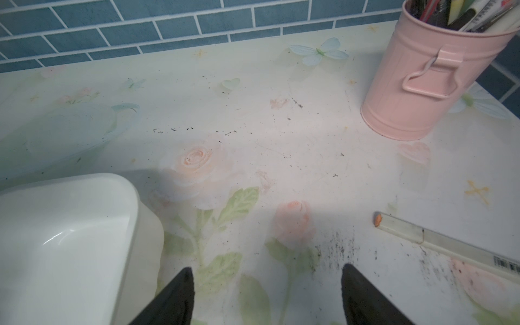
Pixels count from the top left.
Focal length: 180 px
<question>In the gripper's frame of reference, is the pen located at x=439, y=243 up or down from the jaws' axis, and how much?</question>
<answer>down by 4.4 cm</answer>
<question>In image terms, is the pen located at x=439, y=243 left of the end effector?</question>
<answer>nope</answer>
